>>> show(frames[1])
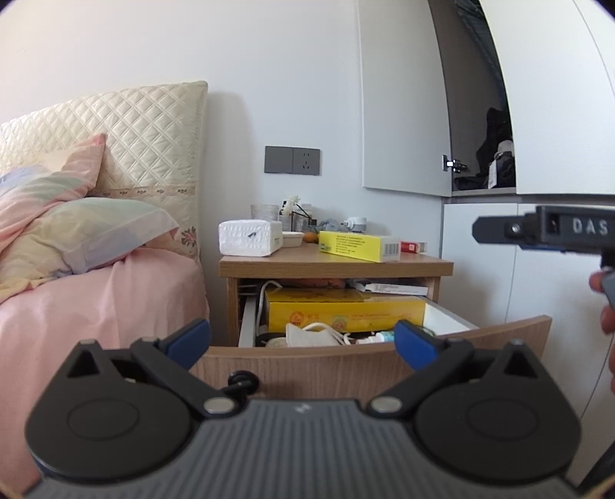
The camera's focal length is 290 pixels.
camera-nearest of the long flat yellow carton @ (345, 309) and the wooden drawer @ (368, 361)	wooden drawer
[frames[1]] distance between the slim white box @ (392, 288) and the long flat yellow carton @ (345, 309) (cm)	11.3
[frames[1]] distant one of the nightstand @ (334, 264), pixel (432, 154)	pixel (432, 154)
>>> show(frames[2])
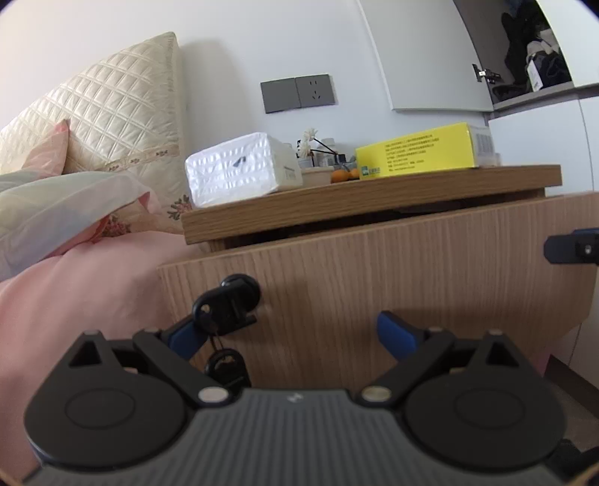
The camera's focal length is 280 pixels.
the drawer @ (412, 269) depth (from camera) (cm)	14.6
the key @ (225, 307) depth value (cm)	12.9
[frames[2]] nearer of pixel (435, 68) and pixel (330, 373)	pixel (330, 373)
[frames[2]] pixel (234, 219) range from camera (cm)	20.0
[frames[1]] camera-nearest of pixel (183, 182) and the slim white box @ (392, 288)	slim white box @ (392, 288)
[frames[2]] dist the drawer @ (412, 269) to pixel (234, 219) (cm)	12.8
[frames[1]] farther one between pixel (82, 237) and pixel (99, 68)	pixel (99, 68)
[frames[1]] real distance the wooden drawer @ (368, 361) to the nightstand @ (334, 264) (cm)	23.7
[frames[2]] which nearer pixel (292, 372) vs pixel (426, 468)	pixel (426, 468)
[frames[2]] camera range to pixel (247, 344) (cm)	15.2
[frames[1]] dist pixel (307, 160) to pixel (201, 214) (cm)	36.6
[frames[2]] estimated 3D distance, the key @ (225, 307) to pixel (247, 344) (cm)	3.6
